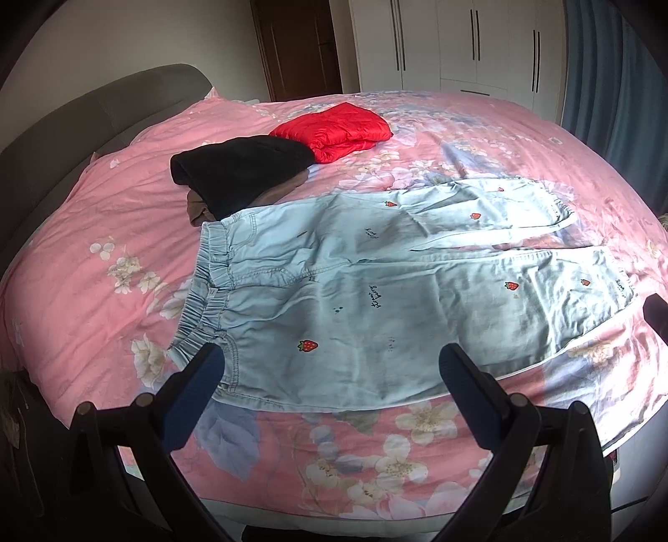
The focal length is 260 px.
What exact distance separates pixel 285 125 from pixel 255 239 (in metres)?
0.376

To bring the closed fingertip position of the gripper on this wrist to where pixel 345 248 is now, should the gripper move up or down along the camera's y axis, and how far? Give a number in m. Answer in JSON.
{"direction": "up", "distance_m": 0.065}

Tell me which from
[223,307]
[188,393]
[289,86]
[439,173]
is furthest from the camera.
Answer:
[289,86]

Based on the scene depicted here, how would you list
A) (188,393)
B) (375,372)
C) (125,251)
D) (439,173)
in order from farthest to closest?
(439,173) → (125,251) → (375,372) → (188,393)

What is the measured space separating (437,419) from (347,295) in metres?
0.172

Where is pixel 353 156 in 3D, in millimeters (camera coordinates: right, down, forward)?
(47, -275, 561)

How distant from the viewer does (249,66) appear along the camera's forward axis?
2108 mm

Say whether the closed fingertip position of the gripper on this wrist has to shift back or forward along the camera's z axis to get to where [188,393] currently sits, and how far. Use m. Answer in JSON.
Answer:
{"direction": "back", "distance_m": 0.061}

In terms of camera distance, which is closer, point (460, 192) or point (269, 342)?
point (269, 342)

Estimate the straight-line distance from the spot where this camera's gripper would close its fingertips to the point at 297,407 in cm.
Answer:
12.7

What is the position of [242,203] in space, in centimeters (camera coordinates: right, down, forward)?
(-16.7, -12.6, 43.4)

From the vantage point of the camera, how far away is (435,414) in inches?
7.75

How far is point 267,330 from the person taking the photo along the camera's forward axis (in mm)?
277

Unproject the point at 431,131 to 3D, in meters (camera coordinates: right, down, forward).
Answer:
(0.277, -0.402, 0.609)

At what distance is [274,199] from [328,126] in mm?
213

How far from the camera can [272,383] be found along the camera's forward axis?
0.230 meters

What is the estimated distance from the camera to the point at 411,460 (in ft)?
0.556

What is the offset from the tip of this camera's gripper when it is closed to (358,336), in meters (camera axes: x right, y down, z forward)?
(0.026, 0.032, 0.133)

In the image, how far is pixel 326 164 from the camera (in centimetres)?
54.5

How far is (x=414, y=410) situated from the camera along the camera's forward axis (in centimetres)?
20.4

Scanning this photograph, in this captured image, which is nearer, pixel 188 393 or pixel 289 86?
pixel 188 393

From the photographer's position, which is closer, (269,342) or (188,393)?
(188,393)

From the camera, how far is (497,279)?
284 millimetres

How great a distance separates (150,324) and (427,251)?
0.414m

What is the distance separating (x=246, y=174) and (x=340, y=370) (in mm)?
381

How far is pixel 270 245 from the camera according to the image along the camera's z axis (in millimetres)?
375

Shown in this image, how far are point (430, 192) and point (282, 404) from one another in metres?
0.405
